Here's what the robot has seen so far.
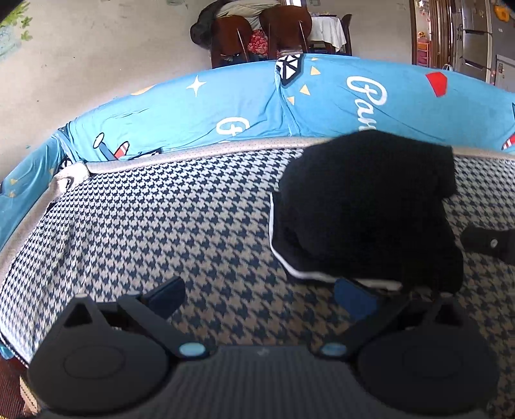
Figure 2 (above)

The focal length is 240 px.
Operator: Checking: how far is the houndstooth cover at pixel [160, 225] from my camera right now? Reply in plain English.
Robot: The houndstooth cover at pixel [160, 225] has a depth from the camera of 37.5 cm.
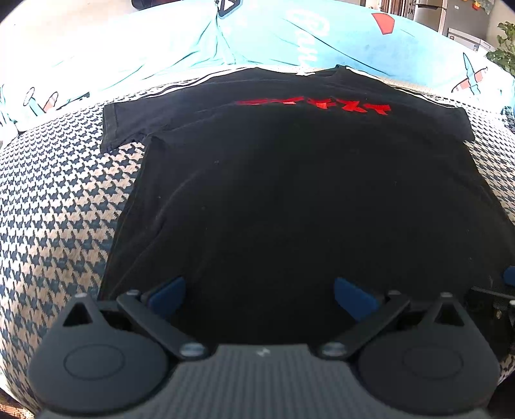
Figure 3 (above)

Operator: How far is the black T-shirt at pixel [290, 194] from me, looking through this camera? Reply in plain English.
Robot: The range from the camera to the black T-shirt at pixel [290, 194] is 19.4 cm.
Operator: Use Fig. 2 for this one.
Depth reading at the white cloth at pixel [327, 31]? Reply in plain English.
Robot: The depth of the white cloth at pixel [327, 31] is 140.8 cm.
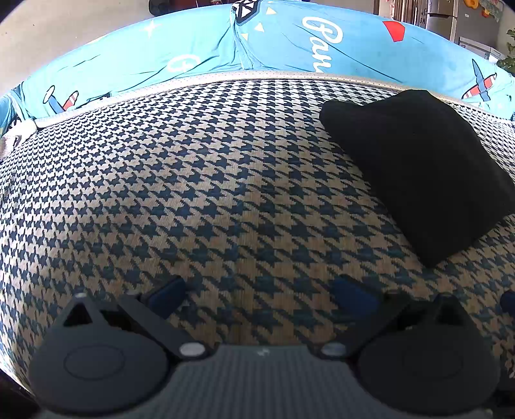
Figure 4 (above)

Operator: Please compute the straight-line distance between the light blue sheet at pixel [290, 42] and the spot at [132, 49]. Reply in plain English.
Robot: The distance from the light blue sheet at pixel [290, 42] to the spot at [132, 49] is 34.2 cm.
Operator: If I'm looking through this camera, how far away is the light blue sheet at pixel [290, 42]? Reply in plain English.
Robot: The depth of the light blue sheet at pixel [290, 42] is 37.9 cm.
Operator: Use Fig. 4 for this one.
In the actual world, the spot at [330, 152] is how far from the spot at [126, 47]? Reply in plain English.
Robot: The distance from the spot at [330, 152] to the spot at [126, 47] is 50.6 cm.
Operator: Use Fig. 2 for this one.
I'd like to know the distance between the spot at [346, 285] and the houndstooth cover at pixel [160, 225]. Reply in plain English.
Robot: The distance from the spot at [346, 285] to the houndstooth cover at pixel [160, 225] is 33.0 cm.
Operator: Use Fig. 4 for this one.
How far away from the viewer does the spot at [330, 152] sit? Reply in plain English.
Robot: The scene depth at the spot at [330, 152] is 24.5 cm.
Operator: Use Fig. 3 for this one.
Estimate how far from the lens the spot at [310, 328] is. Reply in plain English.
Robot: From where the picture was taken, the spot at [310, 328] is about 13.1 cm away.
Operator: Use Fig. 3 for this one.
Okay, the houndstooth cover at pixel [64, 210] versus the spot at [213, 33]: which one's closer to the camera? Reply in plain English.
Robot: Looking at the houndstooth cover at pixel [64, 210] and the spot at [213, 33], what sits nearer the lens is the houndstooth cover at pixel [64, 210].
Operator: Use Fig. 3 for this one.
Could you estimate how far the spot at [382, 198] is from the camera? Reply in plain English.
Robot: The z-distance from the camera to the spot at [382, 198] is 19.1 cm.
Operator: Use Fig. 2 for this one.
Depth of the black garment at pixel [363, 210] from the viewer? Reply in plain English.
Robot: The distance between the camera and the black garment at pixel [363, 210] comes out to 19.6 cm.
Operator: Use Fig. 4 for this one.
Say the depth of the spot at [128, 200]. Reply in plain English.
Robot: The distance between the lens and the spot at [128, 200] is 20.9 cm.
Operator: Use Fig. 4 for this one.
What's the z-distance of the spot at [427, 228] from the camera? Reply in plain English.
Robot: Along the camera's viewing axis, the spot at [427, 228] is 15.8 cm out.
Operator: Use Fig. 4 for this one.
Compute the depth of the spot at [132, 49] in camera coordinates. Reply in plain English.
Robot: The spot at [132, 49] is at a depth of 36.8 cm.
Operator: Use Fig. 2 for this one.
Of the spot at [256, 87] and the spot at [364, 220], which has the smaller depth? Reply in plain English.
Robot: Between the spot at [256, 87] and the spot at [364, 220], the one that comes first in depth is the spot at [364, 220].
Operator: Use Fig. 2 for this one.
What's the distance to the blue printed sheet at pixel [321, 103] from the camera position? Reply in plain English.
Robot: In camera coordinates, the blue printed sheet at pixel [321, 103] has a depth of 43.5 cm.
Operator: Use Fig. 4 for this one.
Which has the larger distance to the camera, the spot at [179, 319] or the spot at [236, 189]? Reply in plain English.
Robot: Measured from the camera, the farther of the spot at [179, 319] and the spot at [236, 189] is the spot at [236, 189].
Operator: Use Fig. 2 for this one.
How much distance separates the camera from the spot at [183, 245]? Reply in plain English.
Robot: Seen from the camera, the spot at [183, 245] lies at a depth of 33.8 cm.
